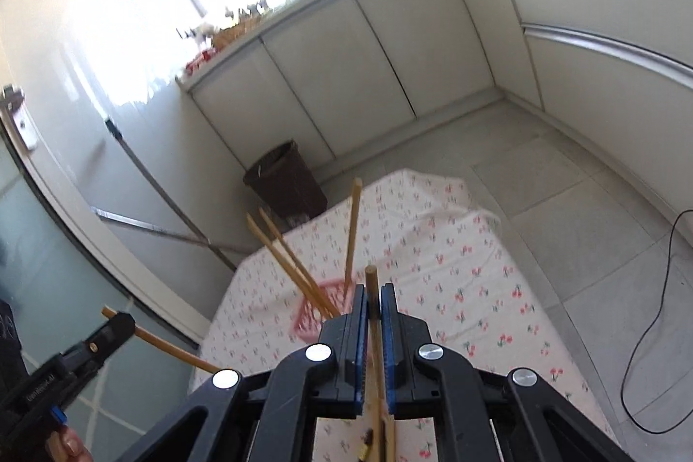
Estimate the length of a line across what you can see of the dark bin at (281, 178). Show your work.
Real span ≈ 21.9 cm
Opposite edges: (262, 200), (311, 173)
Apparent span = √((311 - 262)² + (200 - 173)²) = 56 px
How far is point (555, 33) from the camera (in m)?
0.555
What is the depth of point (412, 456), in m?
0.245
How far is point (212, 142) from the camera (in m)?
1.129
